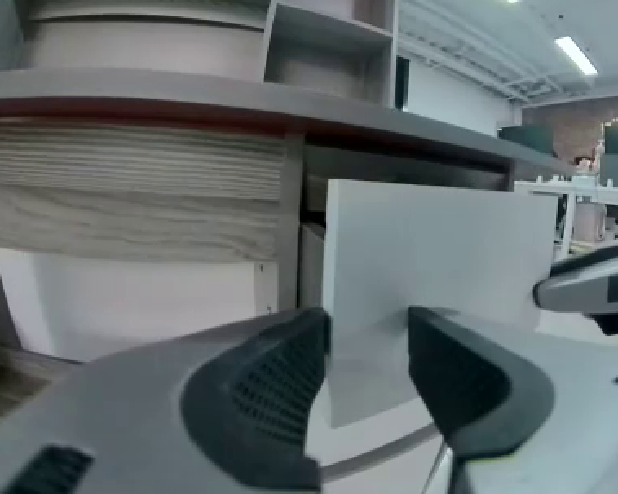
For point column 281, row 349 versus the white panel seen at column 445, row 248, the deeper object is the white panel seen at column 445, row 248.
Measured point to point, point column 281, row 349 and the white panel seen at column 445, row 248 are 3.4 inches apart.
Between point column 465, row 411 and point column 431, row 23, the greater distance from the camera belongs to point column 431, row 23.
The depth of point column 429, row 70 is 81.4 inches.
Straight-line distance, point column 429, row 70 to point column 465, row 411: 122.3 inches.
